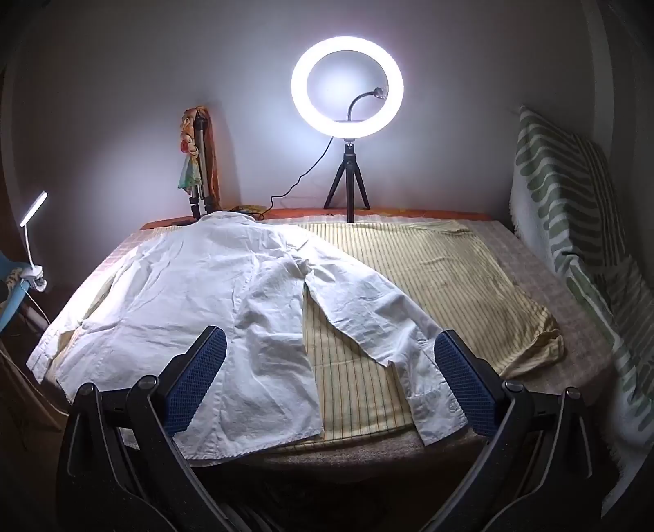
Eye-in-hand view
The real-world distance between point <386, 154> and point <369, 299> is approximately 45.2 cm.
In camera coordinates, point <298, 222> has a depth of 64.6 cm.
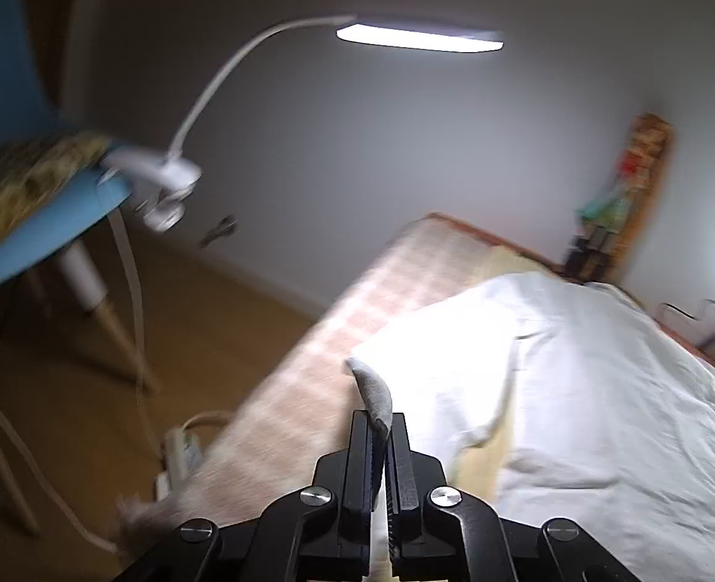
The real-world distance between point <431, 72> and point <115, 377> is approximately 81.1 cm.
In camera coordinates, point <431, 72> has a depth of 59.0 cm.
